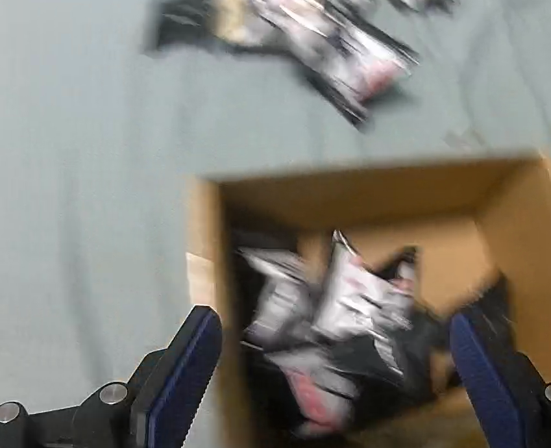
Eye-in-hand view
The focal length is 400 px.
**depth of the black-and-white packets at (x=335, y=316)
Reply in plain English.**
The black-and-white packets at (x=335, y=316) sit 0.182 metres from the camera.

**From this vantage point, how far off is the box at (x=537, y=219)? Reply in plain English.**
The photo places the box at (x=537, y=219) at a depth of 0.175 metres.

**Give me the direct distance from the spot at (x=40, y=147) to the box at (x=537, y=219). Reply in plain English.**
A string stretched from the spot at (x=40, y=147) to the box at (x=537, y=219) would measure 0.313 metres.

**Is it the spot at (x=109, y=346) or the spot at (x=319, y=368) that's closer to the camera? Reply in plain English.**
Between the spot at (x=109, y=346) and the spot at (x=319, y=368), the one closer to the camera is the spot at (x=319, y=368).

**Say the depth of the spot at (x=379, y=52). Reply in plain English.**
The z-distance from the camera to the spot at (x=379, y=52) is 0.232 metres.

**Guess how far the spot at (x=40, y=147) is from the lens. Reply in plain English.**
The camera's distance to the spot at (x=40, y=147) comes out to 0.244 metres.

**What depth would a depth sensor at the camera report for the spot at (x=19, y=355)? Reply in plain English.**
From the lens, the spot at (x=19, y=355) is about 0.196 metres away.

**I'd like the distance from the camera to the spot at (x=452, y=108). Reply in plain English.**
The estimated depth of the spot at (x=452, y=108) from the camera is 0.255 metres.

